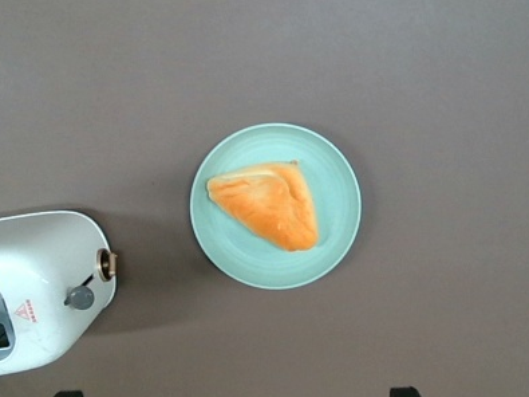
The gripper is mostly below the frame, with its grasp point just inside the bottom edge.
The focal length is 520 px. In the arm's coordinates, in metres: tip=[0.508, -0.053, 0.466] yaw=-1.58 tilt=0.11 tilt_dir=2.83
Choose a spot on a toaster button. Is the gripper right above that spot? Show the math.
Toaster button: at (79, 297)
Spot straight below the gripper: (281, 159)
Error right in the image ≈ -0.196 m
Error up in the image ≈ -0.110 m
Image right, in the arm's axes = (cos(yaw), sin(yaw)) = (cos(-1.58), sin(-1.58)) = (-0.009, -1.000)
Image up, in the arm's axes = (-sin(yaw), cos(yaw)) = (1.000, -0.009)
Move = error right × image right + error up × image up = -0.196 × (-0.009, -1.000) + (-0.110) × (1.000, -0.009) = (-0.108, 0.197) m
Target = tip + move = (0.508, -0.053) + (-0.108, 0.197) = (0.400, 0.144) m
Distance to move = √((-0.108)² + 0.197²) = 0.225 m
Lined up (within 0.02 m)? 0.225 ≥ 0.02, so no
